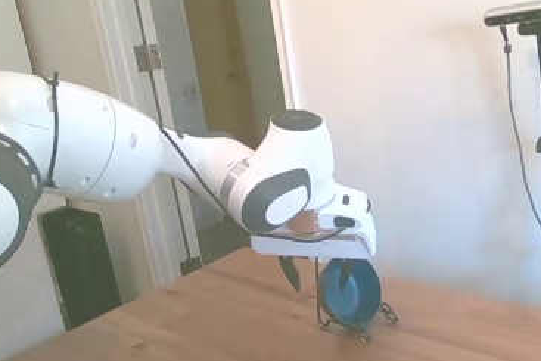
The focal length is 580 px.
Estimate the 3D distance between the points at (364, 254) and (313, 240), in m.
0.082
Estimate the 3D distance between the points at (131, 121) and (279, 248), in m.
0.402
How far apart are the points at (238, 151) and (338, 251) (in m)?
0.234
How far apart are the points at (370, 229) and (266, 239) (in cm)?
16.7
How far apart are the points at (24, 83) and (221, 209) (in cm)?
32.0
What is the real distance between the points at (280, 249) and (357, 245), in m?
0.124
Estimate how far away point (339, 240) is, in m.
0.890
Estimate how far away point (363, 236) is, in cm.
86.9
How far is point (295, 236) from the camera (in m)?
0.901
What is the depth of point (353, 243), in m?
0.890
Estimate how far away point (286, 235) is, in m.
0.902
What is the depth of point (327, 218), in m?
0.840
